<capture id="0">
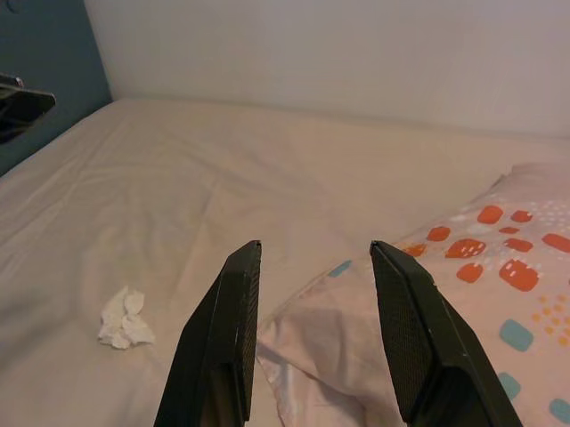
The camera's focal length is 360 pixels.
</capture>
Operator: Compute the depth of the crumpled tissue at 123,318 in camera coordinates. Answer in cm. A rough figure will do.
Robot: 45 cm.
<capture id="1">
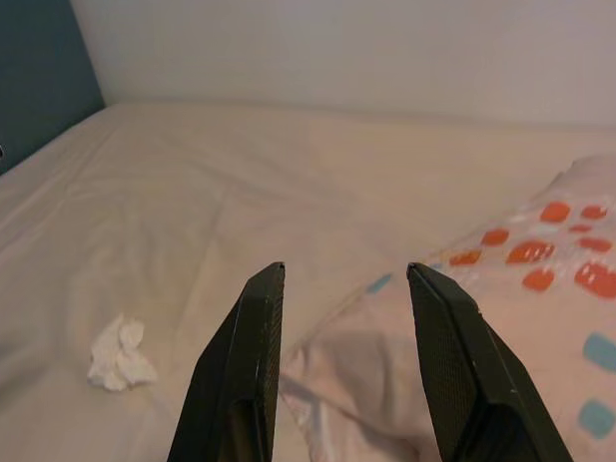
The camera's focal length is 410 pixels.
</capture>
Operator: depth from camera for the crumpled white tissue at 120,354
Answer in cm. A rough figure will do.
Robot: 42 cm.
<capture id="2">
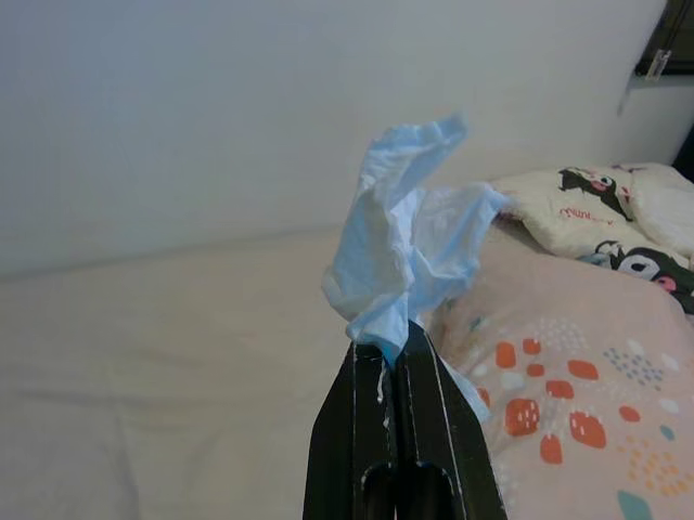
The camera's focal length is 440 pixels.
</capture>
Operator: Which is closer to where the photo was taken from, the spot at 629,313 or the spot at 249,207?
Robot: The spot at 629,313.
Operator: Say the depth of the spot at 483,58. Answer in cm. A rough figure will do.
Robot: 94 cm.
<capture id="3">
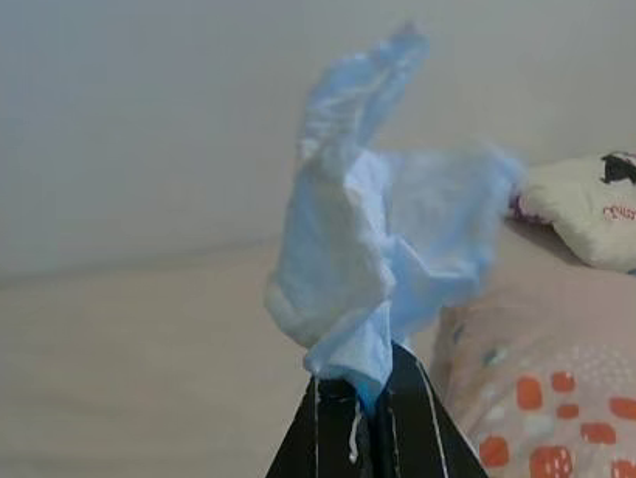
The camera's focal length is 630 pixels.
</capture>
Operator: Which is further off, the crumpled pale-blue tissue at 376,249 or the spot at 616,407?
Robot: The spot at 616,407.
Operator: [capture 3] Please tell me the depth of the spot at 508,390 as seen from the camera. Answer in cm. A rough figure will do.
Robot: 59 cm.
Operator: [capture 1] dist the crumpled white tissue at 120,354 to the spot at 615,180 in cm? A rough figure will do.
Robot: 58 cm.
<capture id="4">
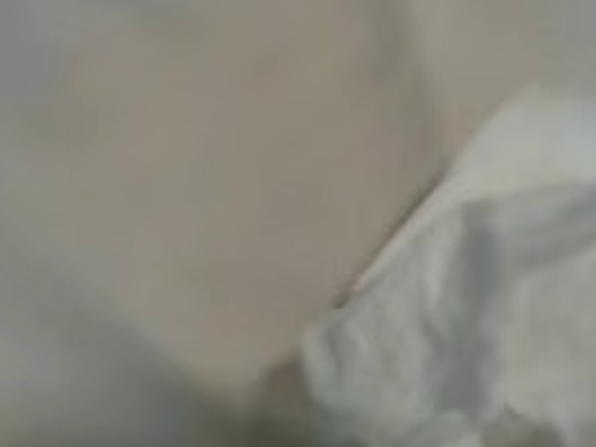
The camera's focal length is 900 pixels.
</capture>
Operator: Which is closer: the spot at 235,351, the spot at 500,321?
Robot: The spot at 500,321.
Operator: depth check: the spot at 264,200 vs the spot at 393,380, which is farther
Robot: The spot at 264,200.
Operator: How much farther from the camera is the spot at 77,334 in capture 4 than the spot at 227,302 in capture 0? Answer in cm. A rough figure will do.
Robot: 6 cm.
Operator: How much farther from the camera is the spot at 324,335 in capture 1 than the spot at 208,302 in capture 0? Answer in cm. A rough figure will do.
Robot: 28 cm.
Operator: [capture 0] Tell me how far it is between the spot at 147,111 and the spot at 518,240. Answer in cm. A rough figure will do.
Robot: 83 cm.
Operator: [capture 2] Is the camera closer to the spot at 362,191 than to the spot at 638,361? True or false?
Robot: True.
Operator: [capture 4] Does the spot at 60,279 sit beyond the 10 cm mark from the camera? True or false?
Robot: True.
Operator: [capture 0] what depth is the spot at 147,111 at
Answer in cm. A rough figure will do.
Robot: 90 cm.
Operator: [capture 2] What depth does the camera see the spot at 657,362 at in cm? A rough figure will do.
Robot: 51 cm.
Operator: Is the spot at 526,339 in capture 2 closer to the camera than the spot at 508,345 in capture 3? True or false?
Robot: True.
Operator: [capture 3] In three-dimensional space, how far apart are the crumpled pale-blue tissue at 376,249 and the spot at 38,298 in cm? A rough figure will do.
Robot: 82 cm.
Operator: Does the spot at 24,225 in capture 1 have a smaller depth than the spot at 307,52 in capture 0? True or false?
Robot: True.
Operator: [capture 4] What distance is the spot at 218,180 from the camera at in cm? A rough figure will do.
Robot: 15 cm.
